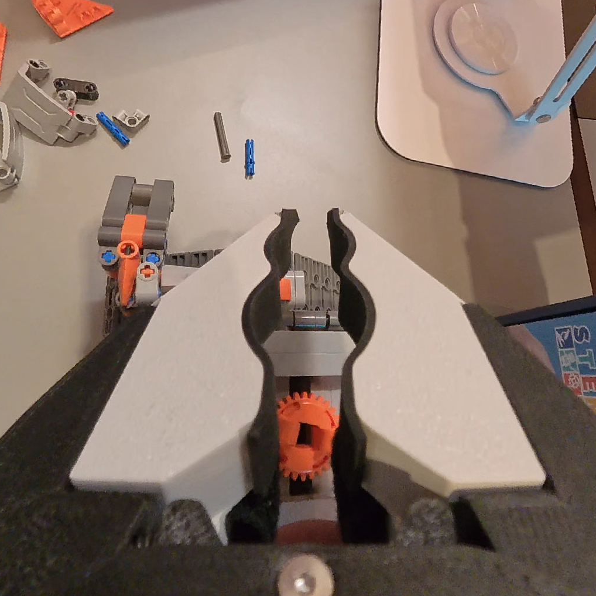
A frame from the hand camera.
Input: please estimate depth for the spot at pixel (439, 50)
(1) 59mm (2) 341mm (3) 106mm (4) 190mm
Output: 2
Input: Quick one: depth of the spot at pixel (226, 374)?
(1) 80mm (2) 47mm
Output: 1
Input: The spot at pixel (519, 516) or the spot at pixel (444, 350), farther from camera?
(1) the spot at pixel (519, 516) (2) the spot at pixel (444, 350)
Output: 2
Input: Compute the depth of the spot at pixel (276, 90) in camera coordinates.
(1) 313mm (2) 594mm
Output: 1
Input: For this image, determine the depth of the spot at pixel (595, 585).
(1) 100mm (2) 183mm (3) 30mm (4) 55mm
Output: 4
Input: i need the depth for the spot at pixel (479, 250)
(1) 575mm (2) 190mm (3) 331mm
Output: 3
